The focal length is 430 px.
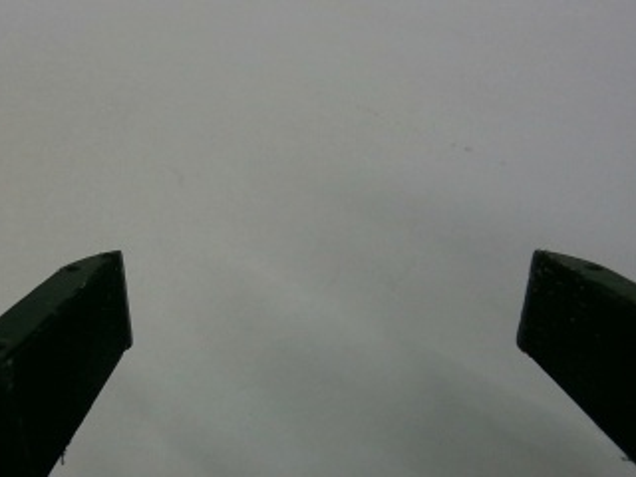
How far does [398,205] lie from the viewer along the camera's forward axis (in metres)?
0.163

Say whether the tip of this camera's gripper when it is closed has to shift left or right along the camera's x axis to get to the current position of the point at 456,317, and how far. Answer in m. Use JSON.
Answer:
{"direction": "right", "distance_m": 0.042}

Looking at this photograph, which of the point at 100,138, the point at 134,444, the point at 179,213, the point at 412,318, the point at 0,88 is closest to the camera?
the point at 134,444

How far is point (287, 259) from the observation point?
14.9 centimetres

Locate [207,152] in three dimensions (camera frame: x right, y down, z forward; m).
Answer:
(-0.048, -0.037, 0.182)

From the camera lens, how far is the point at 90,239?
0.154m

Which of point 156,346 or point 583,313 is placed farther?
point 156,346

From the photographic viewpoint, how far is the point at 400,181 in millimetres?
171

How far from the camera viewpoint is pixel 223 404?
0.119 meters

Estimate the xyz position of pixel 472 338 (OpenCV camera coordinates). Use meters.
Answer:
(0.045, 0.030, 0.131)

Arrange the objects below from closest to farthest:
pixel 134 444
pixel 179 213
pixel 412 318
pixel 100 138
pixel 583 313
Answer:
pixel 583 313
pixel 134 444
pixel 412 318
pixel 179 213
pixel 100 138

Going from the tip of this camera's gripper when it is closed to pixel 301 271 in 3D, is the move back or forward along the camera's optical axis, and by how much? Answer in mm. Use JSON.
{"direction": "forward", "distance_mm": 33}

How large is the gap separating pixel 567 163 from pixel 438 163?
49 mm

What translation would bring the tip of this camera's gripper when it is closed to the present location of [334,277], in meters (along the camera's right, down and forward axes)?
(0.006, 0.004, 0.032)

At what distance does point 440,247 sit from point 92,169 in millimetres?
144

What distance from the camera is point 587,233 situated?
0.155 meters

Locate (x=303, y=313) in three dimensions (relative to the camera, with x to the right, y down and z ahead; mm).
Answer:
(-5, 23, 136)

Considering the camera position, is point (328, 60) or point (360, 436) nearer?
point (360, 436)

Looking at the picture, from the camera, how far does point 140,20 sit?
10.11 inches

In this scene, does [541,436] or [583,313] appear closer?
[583,313]

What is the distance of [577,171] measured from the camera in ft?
0.568

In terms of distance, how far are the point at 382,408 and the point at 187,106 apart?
160 mm

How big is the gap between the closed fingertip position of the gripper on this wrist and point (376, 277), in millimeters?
38

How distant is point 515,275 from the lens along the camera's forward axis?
0.145 m

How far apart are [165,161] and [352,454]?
0.133 m

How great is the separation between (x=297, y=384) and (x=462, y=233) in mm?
78

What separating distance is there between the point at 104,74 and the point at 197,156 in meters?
0.091
